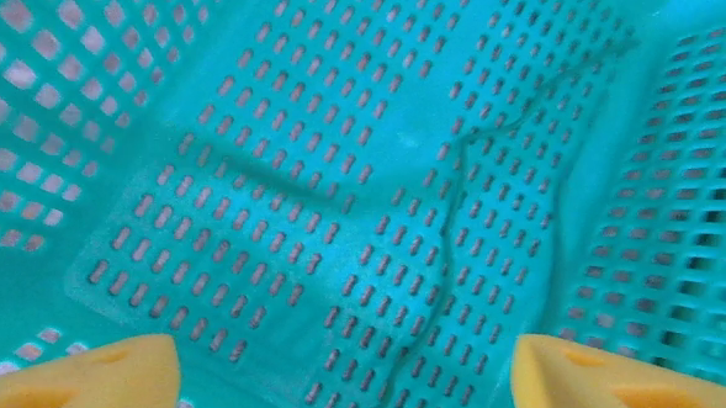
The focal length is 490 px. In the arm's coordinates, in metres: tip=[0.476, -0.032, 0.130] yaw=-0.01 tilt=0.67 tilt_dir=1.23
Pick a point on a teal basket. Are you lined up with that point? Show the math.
Teal basket: at (344, 137)
Where the gripper would land, going straight down: (276, 313)
Gap right in the picture: about 0.028 m
Gap up in the picture: about 0.075 m
Picture right, in the arm's axes = (cos(yaw), sin(yaw)) = (cos(-0.01), sin(-0.01)) = (1.000, -0.010)
Picture up, in the arm's axes = (-sin(yaw), cos(yaw)) = (0.010, 1.000)
Move = gap right * picture right + gap up * picture up = 0.028 * (1.000, -0.010) + 0.075 * (0.010, 1.000) = (0.029, 0.075) m
New position = tip + move = (0.476, -0.032) + (0.029, 0.075) = (0.505, 0.043) m
Length of the move = sqrt(0.029^2 + 0.075^2) = 0.080 m
Lined up (within 0.02 m)? 0.080 >= 0.02, so no
